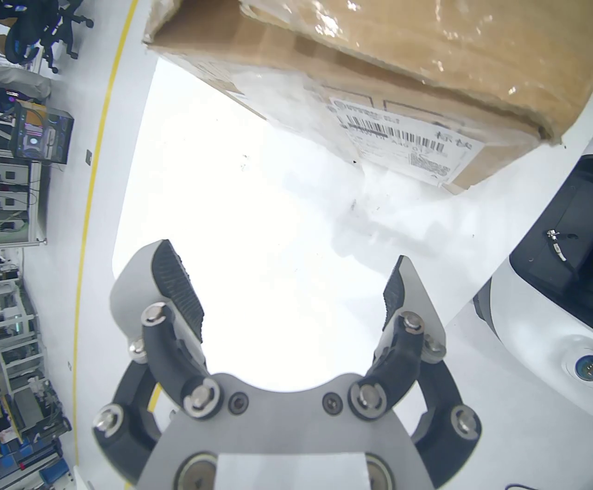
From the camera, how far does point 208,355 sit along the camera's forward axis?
39.3 centimetres

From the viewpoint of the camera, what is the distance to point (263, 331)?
331 millimetres

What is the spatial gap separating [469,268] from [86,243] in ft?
8.652

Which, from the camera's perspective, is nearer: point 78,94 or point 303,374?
point 303,374

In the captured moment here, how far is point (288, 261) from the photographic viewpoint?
0.300 metres

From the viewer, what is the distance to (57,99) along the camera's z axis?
6.854ft

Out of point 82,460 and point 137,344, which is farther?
point 82,460

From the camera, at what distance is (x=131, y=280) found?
85mm

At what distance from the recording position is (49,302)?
2.653 m

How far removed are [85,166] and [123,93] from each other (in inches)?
30.77

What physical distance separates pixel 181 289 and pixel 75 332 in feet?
10.771

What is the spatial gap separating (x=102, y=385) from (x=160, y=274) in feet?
9.822

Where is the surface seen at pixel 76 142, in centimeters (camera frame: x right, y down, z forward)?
(-193.2, -95.2, 187.7)

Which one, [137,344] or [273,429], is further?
[137,344]

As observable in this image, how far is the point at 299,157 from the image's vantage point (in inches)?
10.86

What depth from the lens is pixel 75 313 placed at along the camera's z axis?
2.205 meters

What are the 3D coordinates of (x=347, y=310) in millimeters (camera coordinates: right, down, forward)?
(71, 76, 269)
